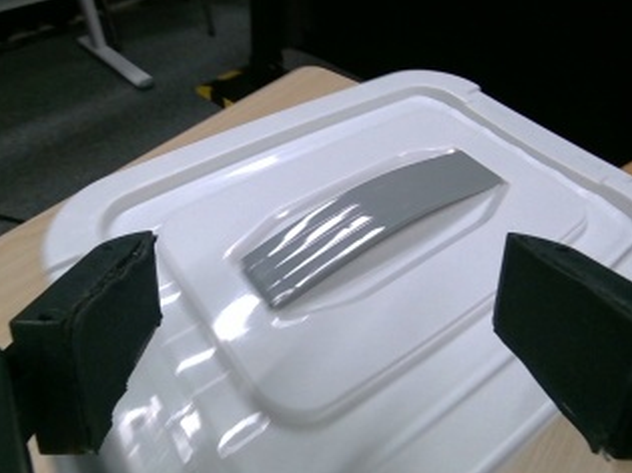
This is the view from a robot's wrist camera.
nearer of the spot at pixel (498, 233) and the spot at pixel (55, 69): the spot at pixel (498, 233)
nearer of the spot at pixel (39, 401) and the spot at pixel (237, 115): the spot at pixel (39, 401)
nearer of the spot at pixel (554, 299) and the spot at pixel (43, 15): the spot at pixel (554, 299)
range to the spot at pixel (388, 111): 25.0 centimetres
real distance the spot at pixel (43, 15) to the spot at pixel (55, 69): 37.9 centimetres
